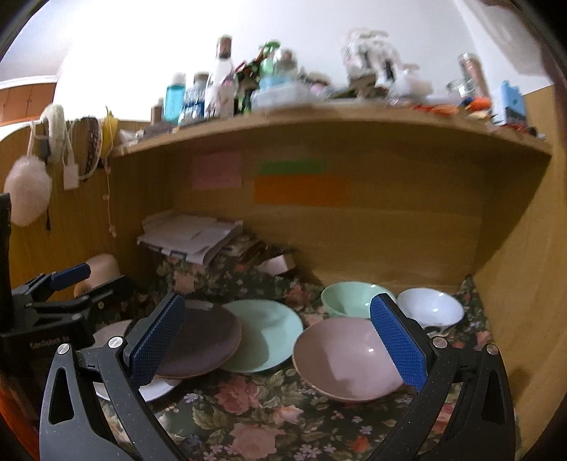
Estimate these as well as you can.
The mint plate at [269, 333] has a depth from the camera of 35.7 cm.
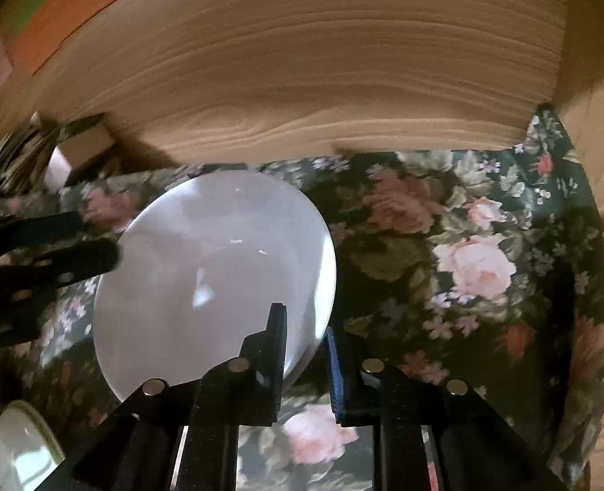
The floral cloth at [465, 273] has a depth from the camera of 15.2 cm.
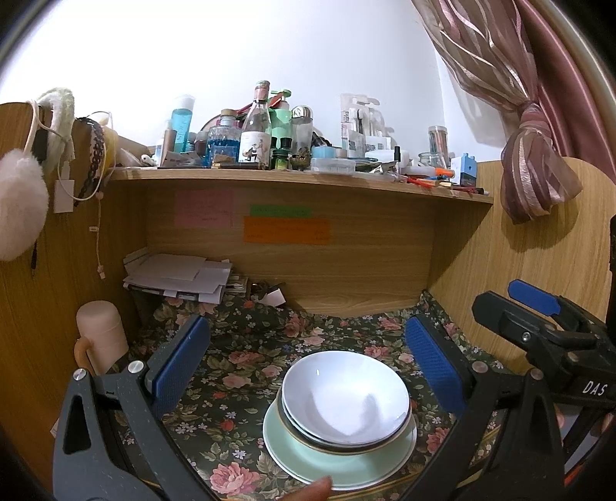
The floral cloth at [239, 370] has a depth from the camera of 37.7 cm.
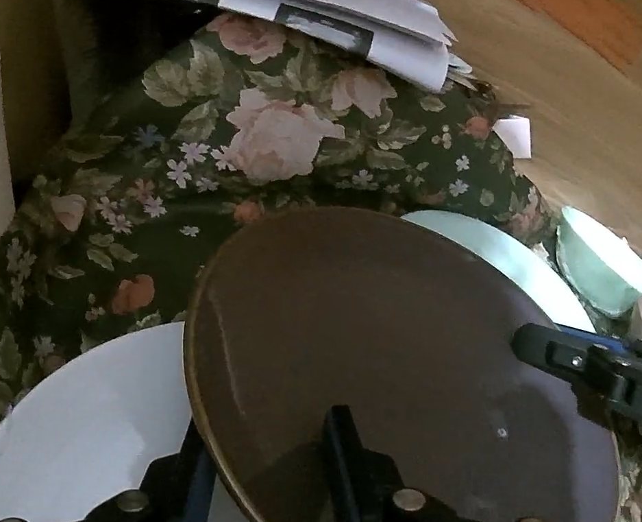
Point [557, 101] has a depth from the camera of 34.3 cm.
